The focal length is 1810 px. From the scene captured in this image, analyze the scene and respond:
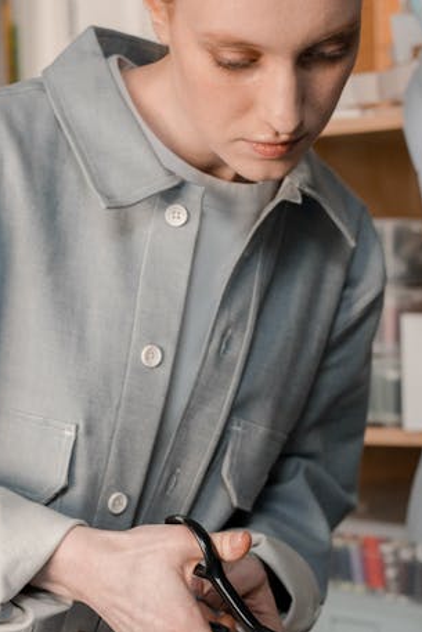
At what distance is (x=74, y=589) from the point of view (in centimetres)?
117

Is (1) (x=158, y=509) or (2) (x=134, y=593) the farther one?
(1) (x=158, y=509)

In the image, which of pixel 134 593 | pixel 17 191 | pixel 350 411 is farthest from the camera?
pixel 350 411

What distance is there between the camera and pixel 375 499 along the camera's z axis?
8.70ft

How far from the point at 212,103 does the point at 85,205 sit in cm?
15

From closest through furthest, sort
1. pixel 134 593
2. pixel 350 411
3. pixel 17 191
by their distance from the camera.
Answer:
pixel 134 593 → pixel 17 191 → pixel 350 411

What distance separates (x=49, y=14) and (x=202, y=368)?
7.80 ft

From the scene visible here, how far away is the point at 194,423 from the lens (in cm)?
141

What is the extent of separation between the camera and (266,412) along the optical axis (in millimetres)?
1461

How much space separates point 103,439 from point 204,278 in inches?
6.0

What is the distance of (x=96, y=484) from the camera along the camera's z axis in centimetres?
136

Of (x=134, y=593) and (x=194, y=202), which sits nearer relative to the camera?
(x=134, y=593)

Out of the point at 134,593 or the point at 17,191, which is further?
the point at 17,191

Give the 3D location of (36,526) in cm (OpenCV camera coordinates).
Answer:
(-11, 14, 116)

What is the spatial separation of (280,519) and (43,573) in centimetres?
35

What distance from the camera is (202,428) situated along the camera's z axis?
1.41 meters

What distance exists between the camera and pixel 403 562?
97.0 inches

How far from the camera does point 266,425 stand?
1463 millimetres

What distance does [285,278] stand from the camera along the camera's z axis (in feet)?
4.81

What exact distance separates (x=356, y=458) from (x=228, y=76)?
47 centimetres

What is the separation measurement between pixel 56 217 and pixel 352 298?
0.29m

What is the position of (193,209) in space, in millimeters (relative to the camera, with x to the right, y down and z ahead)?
(-14, -81, 1388)

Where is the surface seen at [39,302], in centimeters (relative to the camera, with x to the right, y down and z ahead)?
(-13, -1, 134)
